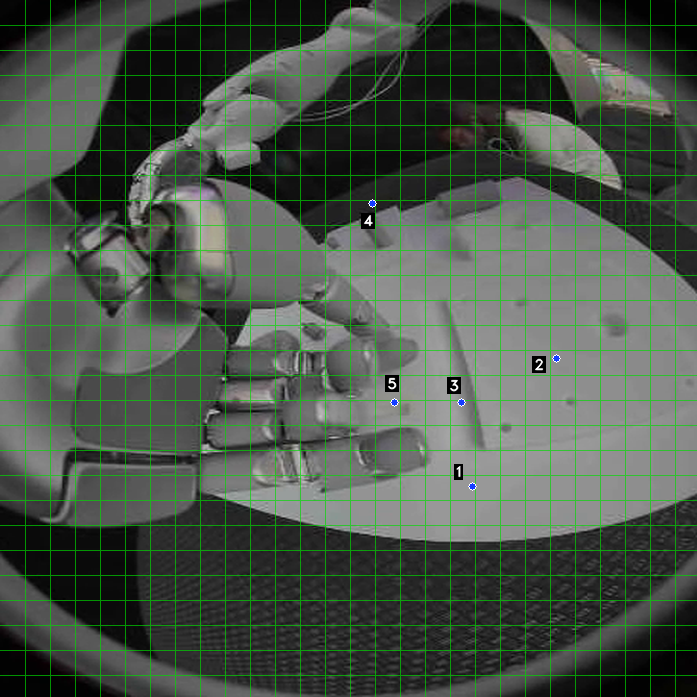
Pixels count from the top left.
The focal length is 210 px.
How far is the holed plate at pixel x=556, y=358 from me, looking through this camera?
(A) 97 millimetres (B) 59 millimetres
(A)
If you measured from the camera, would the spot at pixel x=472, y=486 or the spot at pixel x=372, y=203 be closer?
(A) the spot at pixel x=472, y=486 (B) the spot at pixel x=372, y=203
(A)
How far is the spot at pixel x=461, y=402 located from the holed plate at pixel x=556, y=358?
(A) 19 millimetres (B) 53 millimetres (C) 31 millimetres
(B)
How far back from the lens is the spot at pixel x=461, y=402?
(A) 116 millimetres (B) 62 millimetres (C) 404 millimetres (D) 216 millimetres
(A)
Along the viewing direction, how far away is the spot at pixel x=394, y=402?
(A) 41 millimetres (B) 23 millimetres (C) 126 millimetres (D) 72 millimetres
(C)
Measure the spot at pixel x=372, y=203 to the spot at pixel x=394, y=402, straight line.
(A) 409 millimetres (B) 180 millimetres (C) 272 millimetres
(A)
